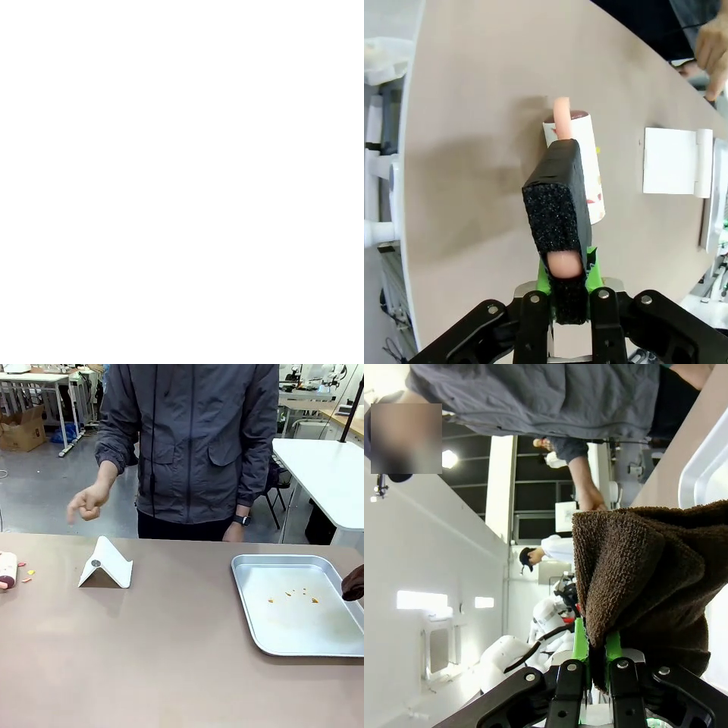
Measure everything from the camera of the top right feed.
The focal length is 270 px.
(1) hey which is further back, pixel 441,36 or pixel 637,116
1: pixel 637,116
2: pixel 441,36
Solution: 1
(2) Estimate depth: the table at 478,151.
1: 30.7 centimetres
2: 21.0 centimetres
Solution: 2
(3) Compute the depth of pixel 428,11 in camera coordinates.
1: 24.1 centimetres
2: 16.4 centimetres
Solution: 2
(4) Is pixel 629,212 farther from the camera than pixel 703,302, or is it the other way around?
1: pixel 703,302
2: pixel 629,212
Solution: 1
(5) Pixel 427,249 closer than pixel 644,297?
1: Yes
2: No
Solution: 2
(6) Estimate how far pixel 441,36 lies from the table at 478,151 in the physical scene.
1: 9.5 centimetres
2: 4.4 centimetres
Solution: 1
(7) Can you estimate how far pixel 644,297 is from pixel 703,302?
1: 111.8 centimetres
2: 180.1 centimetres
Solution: 1
